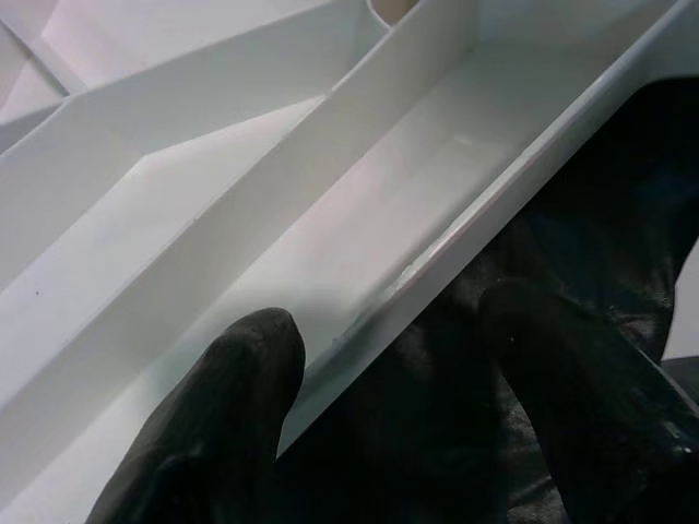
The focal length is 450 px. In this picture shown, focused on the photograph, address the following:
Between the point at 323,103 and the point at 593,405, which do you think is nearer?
the point at 593,405

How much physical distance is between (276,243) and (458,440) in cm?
8.1

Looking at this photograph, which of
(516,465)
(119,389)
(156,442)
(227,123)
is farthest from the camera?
(227,123)

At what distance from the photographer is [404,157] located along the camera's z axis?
150 millimetres

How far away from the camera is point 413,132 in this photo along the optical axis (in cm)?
15.3

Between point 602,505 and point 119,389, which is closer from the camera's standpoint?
point 602,505

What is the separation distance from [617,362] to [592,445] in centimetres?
1.2

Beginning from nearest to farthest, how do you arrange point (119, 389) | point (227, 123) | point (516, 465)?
1. point (516, 465)
2. point (119, 389)
3. point (227, 123)

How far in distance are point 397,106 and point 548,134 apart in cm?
6.0

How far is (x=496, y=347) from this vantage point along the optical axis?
9.4 centimetres

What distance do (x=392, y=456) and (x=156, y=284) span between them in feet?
0.257

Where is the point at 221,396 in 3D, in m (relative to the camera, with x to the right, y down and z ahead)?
(-0.020, 0.020, 0.066)

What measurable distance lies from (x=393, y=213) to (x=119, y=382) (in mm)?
98

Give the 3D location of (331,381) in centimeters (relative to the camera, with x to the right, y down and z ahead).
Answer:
(-0.6, 2.8, 10.2)

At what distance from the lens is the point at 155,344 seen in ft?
0.435

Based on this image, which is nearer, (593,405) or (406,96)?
(593,405)

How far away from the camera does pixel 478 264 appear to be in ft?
0.409

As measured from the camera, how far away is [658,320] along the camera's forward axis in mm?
108

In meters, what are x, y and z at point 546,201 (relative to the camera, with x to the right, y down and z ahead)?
(0.055, -0.018, 0.130)

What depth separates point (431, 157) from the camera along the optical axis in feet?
0.482

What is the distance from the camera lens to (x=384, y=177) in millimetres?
148

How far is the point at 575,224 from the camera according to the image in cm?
12.5

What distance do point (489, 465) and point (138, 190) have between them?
0.576 feet
